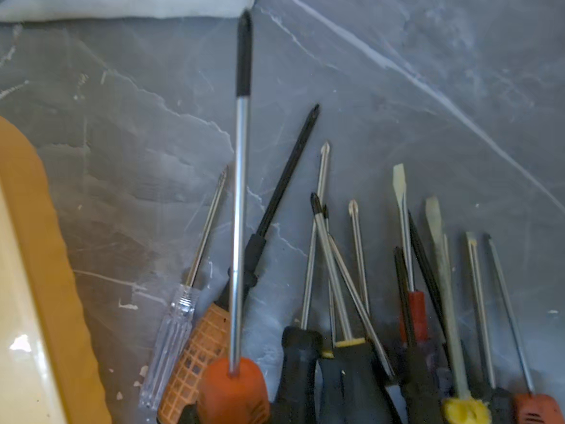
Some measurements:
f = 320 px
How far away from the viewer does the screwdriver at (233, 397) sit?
Roughly 7.0 cm
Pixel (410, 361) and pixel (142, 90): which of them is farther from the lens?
Pixel (142, 90)
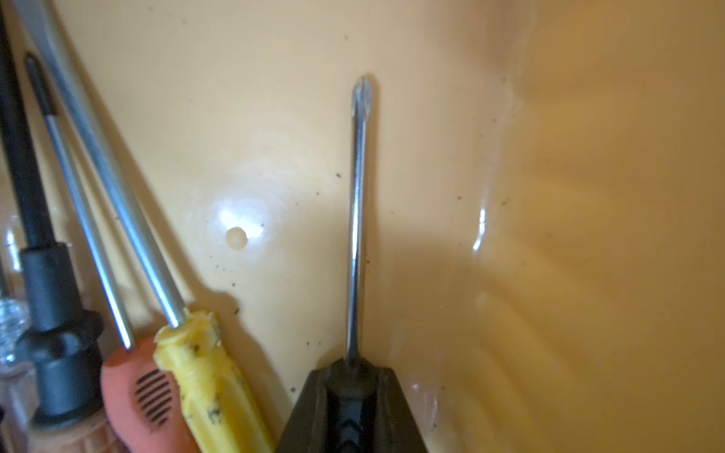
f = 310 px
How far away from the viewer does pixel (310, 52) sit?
Roughly 7.3 cm
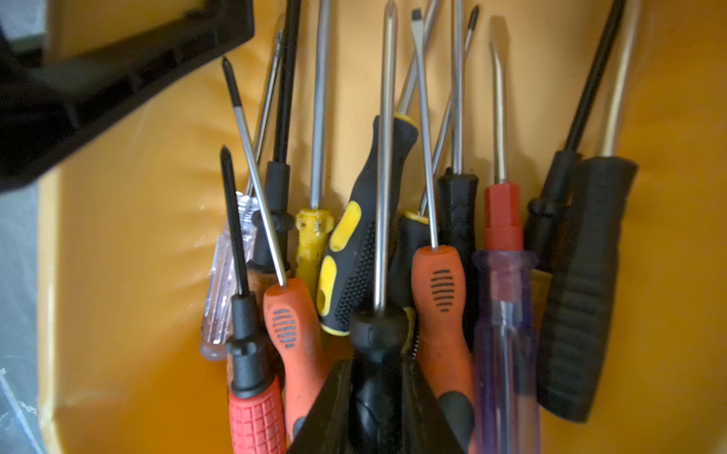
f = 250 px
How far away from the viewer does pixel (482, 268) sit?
Roughly 8.9 cm
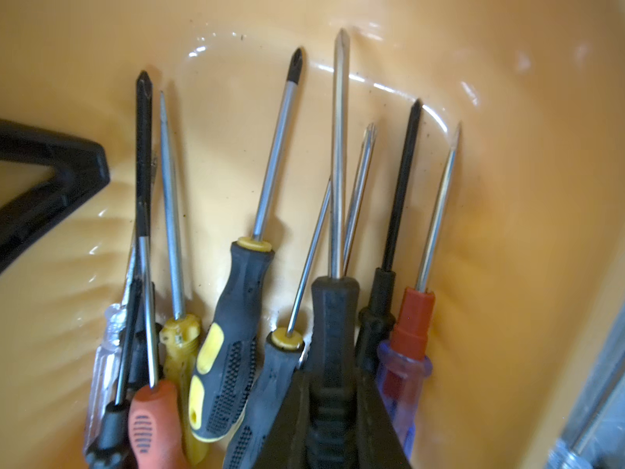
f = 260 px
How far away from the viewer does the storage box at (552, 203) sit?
Roughly 6.3 cm
